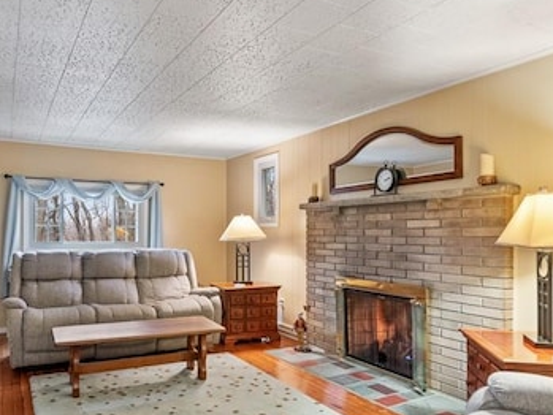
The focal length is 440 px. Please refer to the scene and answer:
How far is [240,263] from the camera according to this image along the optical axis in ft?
19.1

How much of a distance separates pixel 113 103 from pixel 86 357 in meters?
2.24

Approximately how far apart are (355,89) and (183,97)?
4.54 ft

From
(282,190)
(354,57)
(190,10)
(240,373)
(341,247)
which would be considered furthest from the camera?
(282,190)

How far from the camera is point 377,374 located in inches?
151

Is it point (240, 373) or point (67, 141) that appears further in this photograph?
point (67, 141)

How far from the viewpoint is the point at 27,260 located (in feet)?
13.7

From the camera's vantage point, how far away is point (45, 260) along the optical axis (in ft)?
14.0

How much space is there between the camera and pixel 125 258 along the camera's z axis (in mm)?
4728

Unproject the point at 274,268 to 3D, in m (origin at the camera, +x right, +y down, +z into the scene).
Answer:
(-0.06, 0.77, 5.53)

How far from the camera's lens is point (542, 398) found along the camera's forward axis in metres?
1.95

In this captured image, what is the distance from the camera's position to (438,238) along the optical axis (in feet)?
11.7

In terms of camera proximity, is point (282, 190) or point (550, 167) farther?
point (282, 190)

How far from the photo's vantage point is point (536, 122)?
3.09 meters

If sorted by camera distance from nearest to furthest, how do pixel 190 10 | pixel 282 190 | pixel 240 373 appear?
pixel 190 10 → pixel 240 373 → pixel 282 190

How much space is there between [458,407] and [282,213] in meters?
2.85

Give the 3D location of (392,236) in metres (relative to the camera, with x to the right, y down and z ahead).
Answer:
(0.95, 0.26, 3.93)

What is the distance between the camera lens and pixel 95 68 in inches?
116

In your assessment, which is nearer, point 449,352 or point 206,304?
point 449,352

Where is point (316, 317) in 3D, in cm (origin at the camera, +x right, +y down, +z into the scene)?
(38, 116, 462)

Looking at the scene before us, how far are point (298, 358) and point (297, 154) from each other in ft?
7.52

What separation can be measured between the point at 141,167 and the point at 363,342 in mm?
3636

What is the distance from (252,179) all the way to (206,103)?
2.18 metres
